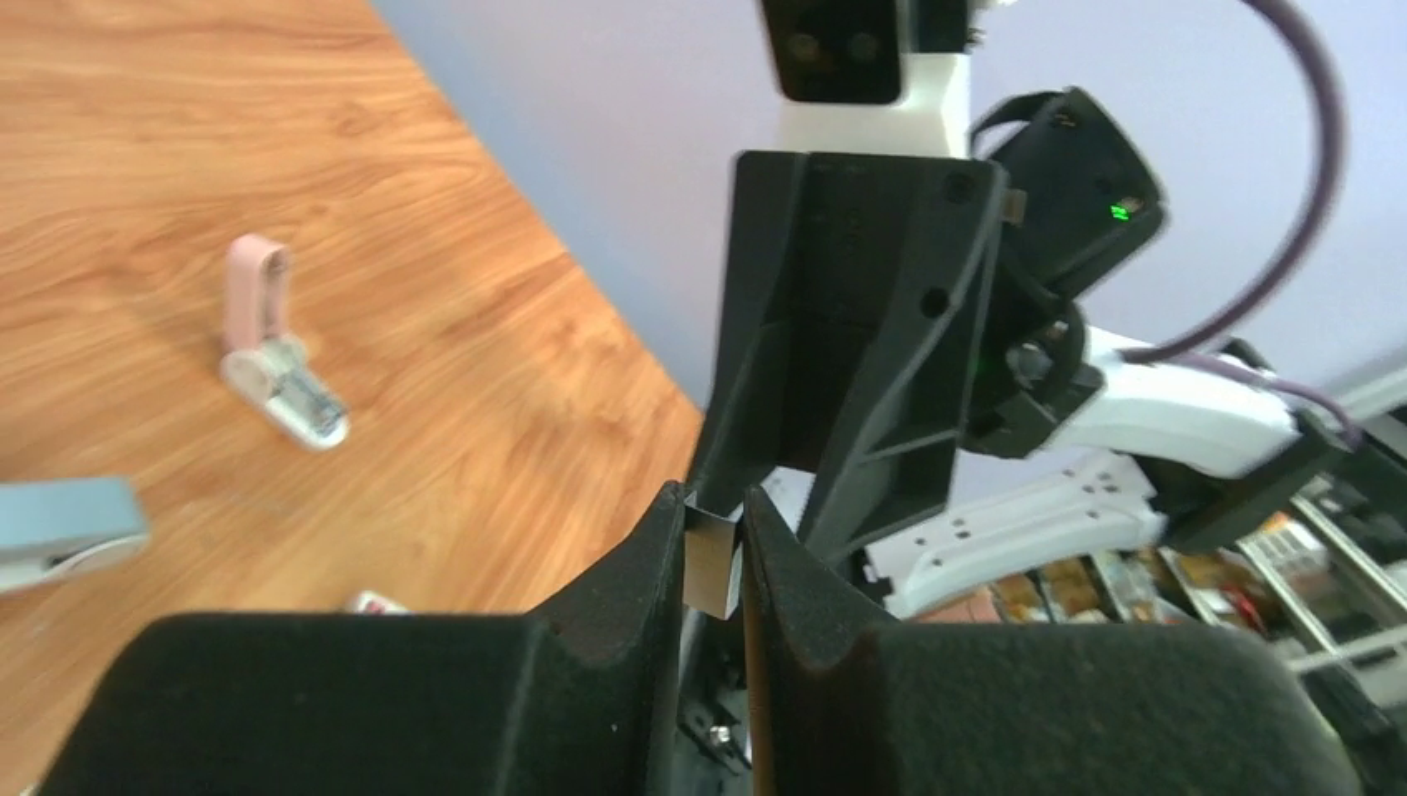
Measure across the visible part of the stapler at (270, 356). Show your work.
Real size ≈ 10.2 cm
Opposite edges: (231, 247), (303, 445)
Size in the image = sqrt((303 - 231)^2 + (445 - 247)^2) = 211 px
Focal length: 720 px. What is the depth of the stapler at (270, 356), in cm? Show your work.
Depth = focal length * real size / size in the image = 720 * 10.2 / 211 = 34.8 cm
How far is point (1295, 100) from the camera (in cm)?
61.7
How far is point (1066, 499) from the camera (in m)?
0.492
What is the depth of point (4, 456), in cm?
26.4
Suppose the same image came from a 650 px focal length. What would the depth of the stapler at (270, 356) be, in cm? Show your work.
Depth = focal length * real size / size in the image = 650 * 10.2 / 211 = 31.4 cm
